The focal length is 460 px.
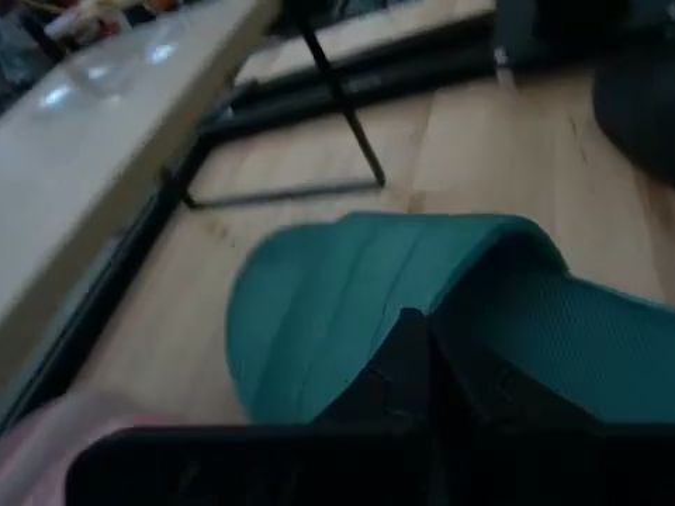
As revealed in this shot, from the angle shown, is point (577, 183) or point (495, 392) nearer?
point (495, 392)

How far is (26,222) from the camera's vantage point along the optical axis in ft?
0.577

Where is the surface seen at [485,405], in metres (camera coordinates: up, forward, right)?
(-0.021, 0.061, 0.021)

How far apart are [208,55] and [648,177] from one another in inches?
9.05

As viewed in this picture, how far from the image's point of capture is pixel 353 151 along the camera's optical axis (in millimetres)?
377

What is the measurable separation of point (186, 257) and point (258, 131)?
160 mm

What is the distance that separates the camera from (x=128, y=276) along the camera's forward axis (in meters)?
0.410

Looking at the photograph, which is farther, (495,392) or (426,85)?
(426,85)

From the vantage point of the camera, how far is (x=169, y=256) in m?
0.406

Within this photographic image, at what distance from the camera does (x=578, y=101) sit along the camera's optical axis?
0.290 meters

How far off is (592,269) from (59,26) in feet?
8.023

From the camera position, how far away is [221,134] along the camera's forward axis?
493 millimetres

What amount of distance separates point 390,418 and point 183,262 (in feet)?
1.172

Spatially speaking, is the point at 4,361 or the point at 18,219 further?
the point at 18,219

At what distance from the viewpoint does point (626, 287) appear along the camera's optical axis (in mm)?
198

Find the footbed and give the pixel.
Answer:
[339, 323]

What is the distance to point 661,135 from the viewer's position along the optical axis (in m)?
0.198

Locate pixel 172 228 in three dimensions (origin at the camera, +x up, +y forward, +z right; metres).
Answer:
(0.022, 0.435, -0.150)
